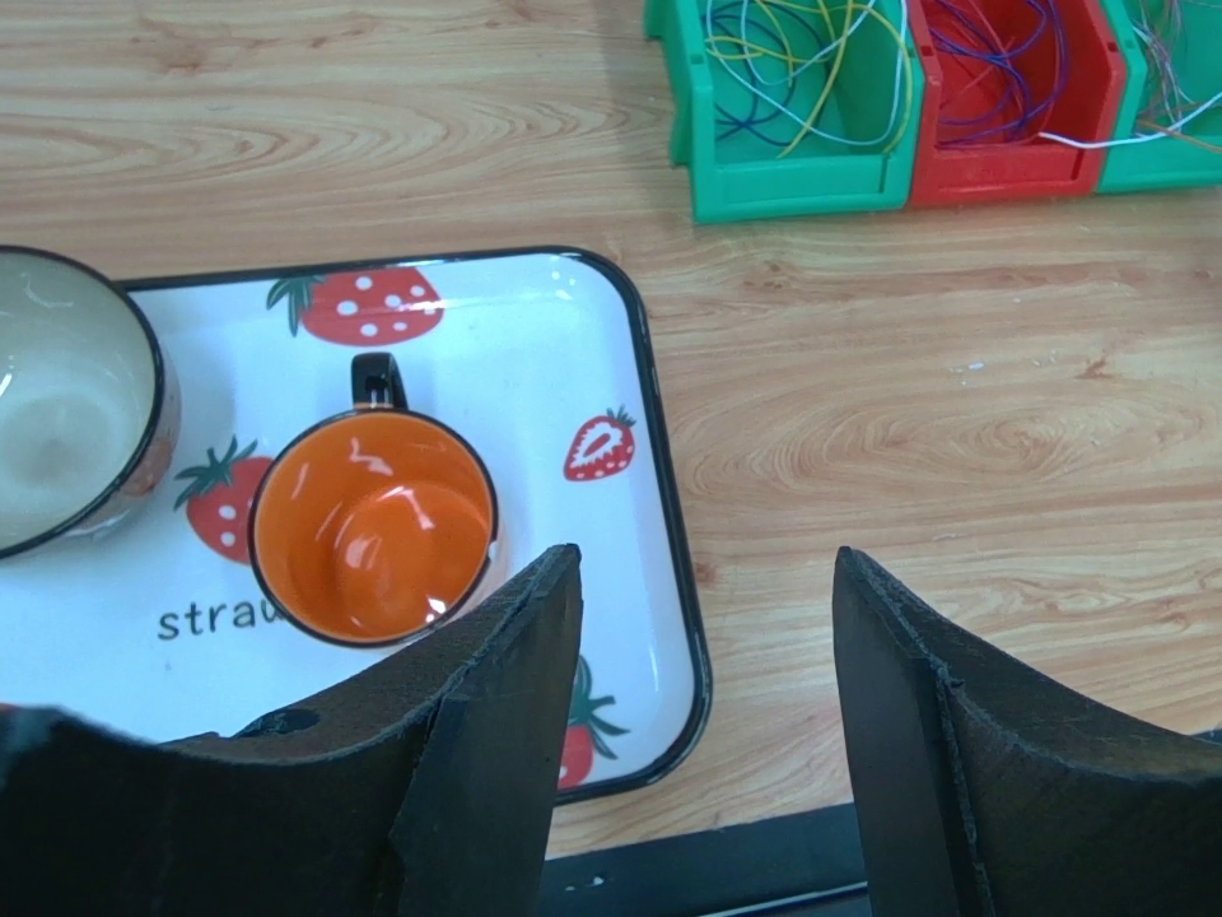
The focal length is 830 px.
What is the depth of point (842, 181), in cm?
44.0
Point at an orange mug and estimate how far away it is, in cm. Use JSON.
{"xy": [373, 527], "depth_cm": 37.1}
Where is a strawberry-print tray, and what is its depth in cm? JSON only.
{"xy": [651, 478], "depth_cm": 40.6}
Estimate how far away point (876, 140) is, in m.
0.451
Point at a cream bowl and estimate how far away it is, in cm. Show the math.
Location: (10, 405)
Endpoints: (24, 250), (24, 549)
Apparent span = 549 − 250 = 299 px
Physical span ≈ 12.0 cm
Depth = focal length × physical span ÷ apparent span = 830 × 12.0 ÷ 299 = 33.3 cm
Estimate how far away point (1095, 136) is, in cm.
46.0
